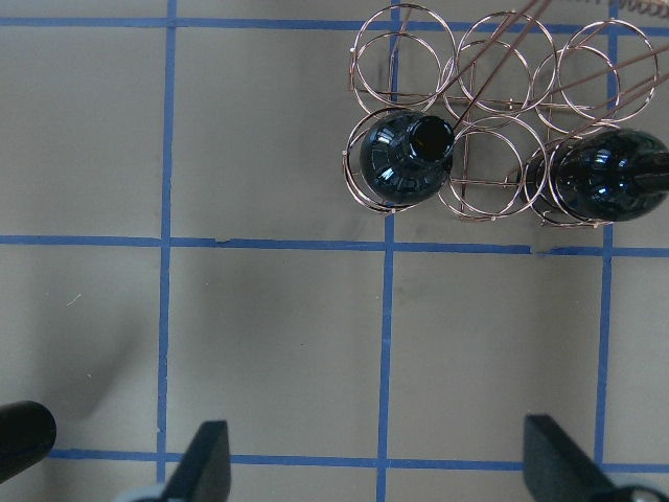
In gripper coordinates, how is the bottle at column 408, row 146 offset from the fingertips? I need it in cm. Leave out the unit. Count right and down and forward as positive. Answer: 2.8, -10.7, 12.5
